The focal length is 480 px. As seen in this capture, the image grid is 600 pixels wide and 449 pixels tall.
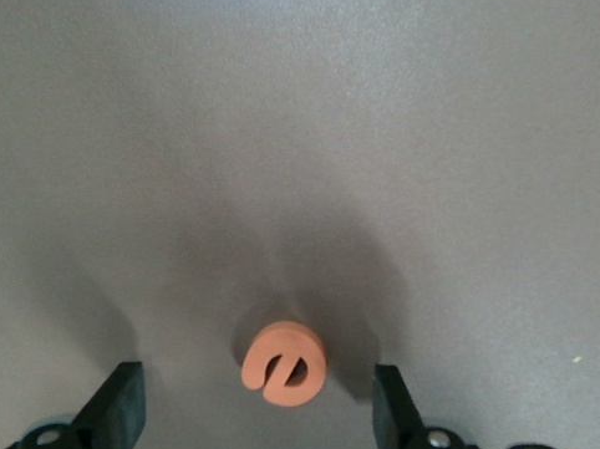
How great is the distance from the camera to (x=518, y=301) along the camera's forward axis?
154 millimetres

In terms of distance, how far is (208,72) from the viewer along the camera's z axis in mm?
147

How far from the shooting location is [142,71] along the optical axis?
0.485ft

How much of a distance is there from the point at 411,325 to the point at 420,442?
1.94 inches

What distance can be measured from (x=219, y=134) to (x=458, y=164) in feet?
0.245

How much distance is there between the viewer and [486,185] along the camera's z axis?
149 mm

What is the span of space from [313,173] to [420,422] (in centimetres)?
7.6

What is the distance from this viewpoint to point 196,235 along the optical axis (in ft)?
0.507

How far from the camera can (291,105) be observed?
148 millimetres

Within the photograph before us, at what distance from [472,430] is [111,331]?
124 mm

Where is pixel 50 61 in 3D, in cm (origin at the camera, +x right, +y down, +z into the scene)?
(-7.9, -5.1, 14.8)

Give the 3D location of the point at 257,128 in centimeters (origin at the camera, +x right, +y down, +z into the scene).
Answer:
(-1.3, -3.0, 14.9)

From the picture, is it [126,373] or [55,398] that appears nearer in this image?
[126,373]

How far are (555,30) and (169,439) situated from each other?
180 mm

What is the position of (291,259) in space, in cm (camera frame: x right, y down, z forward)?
(-0.3, 1.1, 15.5)

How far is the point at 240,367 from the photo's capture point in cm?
16.0

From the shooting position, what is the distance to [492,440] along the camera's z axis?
0.528ft

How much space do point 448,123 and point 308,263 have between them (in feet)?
0.201

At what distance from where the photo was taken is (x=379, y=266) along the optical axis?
15.4cm
